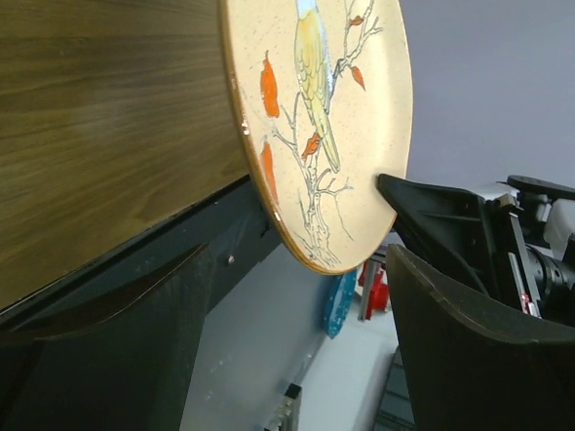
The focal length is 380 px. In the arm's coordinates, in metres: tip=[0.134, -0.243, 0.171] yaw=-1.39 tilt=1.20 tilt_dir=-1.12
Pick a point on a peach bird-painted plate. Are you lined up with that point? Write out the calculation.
Peach bird-painted plate: pixel (317, 55)
Spot straight below the gripper: (19, 172)
Gap right in the picture: about 0.095 m
Gap up in the picture: about 0.048 m
Picture right, in the arm's axes = (cos(yaw), sin(yaw)) = (cos(-1.39), sin(-1.39)) = (0.180, -0.984)
Picture up, in the arm's axes = (-sin(yaw), cos(yaw)) = (0.984, 0.180)
Move = gap right * picture right + gap up * picture up = 0.095 * (0.180, -0.984) + 0.048 * (0.984, 0.180) = (0.064, -0.085) m
Target = tip + move = (0.134, -0.243) + (0.064, -0.085) = (0.198, -0.328) m
Distance to move = sqrt(0.064^2 + (-0.085)^2) = 0.106 m
Lined up (within 0.02 m)? 0.106 >= 0.02, so no
